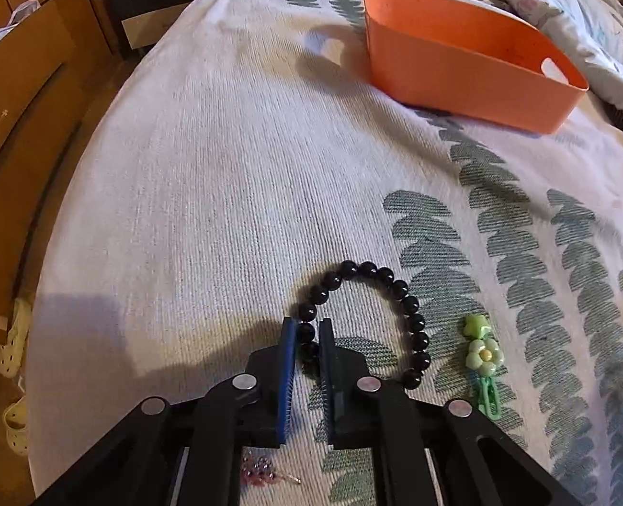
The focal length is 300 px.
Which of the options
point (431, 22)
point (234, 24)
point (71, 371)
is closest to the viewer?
point (71, 371)

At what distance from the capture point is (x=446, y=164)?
0.171m

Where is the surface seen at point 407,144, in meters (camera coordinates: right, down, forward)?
(0.063, -0.071, 0.179)

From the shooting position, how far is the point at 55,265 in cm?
14.8

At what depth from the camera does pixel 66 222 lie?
16.3 cm

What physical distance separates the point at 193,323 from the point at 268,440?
2.95 inches

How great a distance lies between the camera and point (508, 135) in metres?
0.190

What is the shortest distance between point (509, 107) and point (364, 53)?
13.5cm

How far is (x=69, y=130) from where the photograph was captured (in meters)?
0.641

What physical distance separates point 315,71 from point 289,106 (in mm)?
50

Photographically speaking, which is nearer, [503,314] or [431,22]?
[503,314]

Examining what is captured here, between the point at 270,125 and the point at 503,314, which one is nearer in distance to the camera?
the point at 503,314

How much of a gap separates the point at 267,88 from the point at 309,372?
189 mm

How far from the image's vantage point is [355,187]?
16.3cm

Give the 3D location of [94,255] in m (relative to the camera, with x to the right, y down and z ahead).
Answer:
(-0.129, 0.001, 0.142)

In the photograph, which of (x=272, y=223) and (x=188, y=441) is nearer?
(x=188, y=441)

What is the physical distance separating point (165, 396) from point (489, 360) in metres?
0.152

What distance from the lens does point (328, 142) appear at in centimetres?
17.4

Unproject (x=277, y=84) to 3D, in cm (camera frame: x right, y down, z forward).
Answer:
(-2.5, -12.6, 19.5)

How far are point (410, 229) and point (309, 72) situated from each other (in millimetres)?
149

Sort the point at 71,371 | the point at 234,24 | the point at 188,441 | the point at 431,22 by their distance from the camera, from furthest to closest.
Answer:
the point at 234,24 > the point at 431,22 > the point at 71,371 > the point at 188,441

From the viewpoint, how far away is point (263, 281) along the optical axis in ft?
0.444

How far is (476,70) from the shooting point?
14.9 cm
